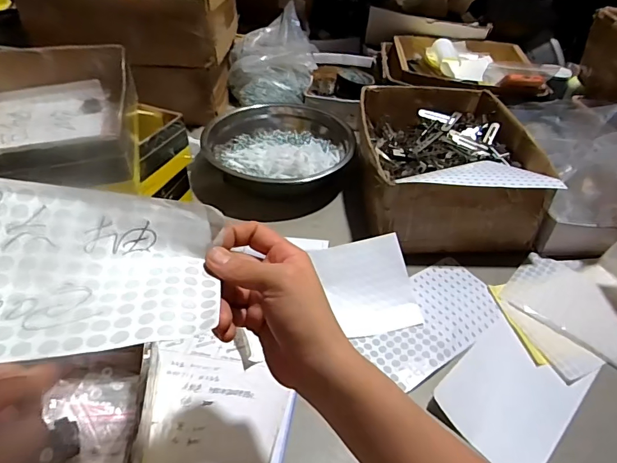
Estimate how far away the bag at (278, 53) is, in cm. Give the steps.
Endpoints: (292, 0), (292, 103)
Real size ≈ 21.7 cm
Size in pixels = 103 - 0 = 103 px
Focal length ≈ 430 px
Depth = focal length × real size / size in pixels = 430 × 21.7 / 103 = 90.6 cm
